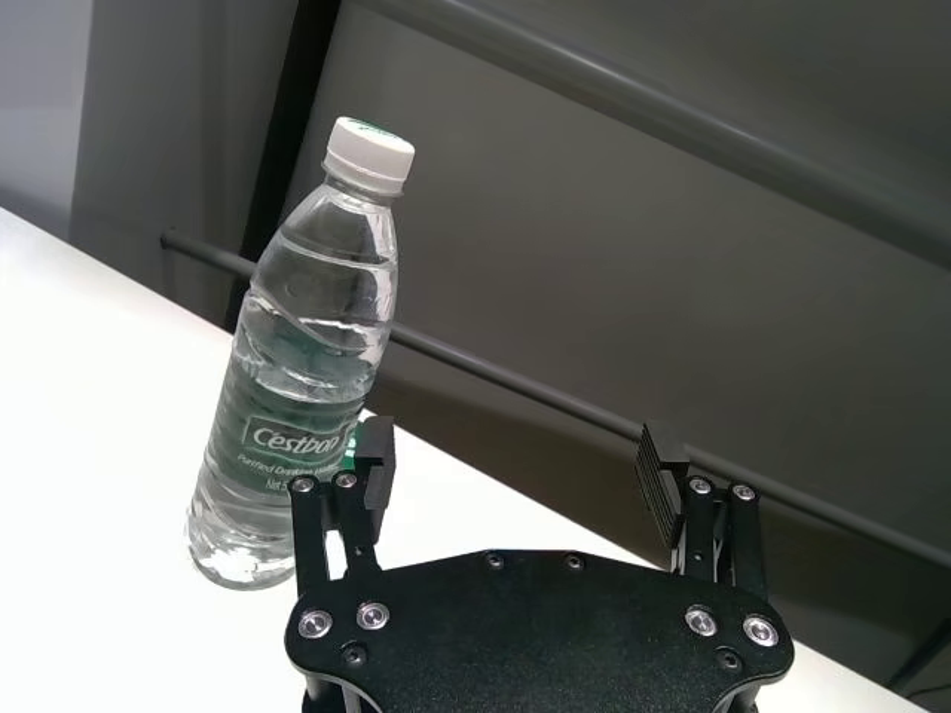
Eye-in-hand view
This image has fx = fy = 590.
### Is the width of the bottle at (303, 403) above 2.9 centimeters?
Yep

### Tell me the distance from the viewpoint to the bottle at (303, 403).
23.0 centimeters

